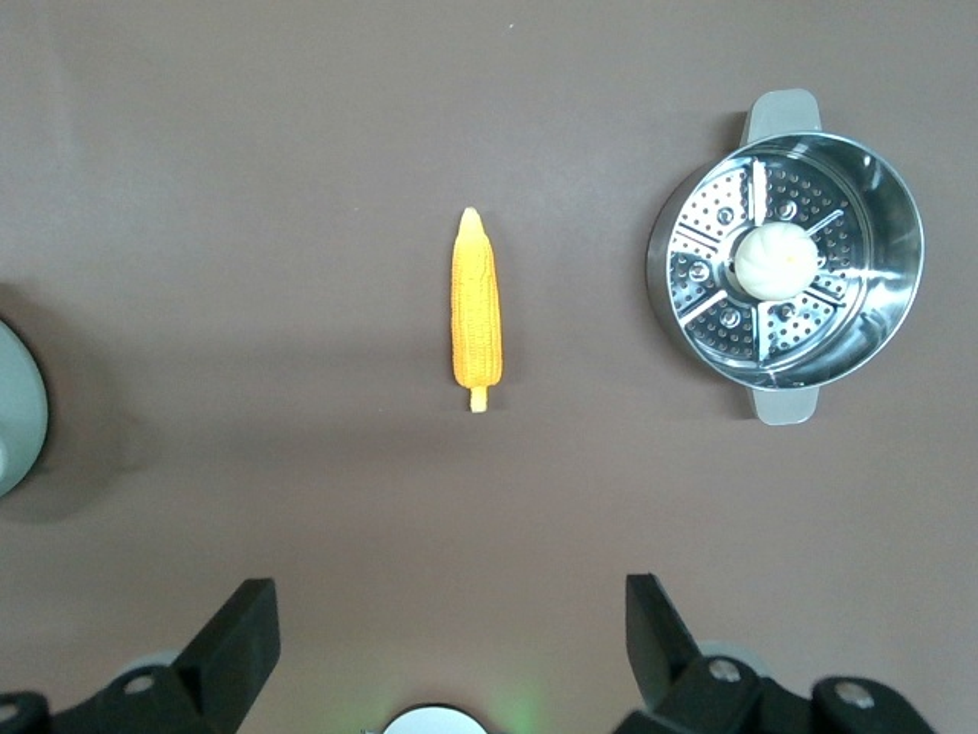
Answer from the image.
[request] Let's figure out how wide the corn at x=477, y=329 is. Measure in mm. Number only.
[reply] 47
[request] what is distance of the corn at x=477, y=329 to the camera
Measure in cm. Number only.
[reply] 59.0
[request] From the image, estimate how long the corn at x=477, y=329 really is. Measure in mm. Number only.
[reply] 208
